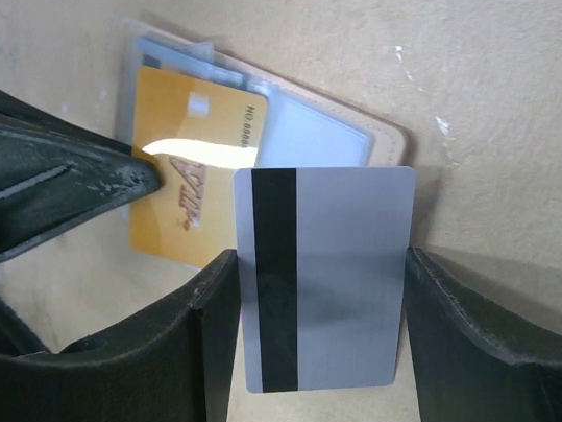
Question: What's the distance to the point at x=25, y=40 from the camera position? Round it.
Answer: 33 cm

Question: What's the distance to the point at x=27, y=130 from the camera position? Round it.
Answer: 18 cm

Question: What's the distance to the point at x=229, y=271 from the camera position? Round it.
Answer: 13 cm

